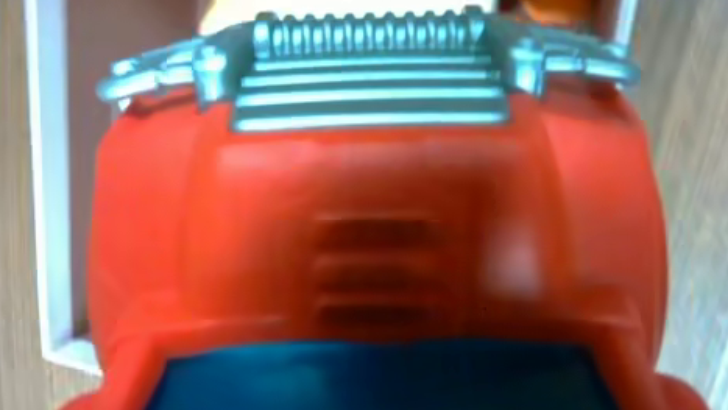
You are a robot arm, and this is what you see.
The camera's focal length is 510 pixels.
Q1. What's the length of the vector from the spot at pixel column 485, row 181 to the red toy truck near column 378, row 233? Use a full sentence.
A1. A string stretched from the spot at pixel column 485, row 181 to the red toy truck near column 378, row 233 would measure 1.5cm.

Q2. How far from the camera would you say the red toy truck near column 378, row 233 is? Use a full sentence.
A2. The red toy truck near column 378, row 233 lies at roughly 6.5cm from the camera.

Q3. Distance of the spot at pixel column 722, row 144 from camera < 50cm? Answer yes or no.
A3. Yes.

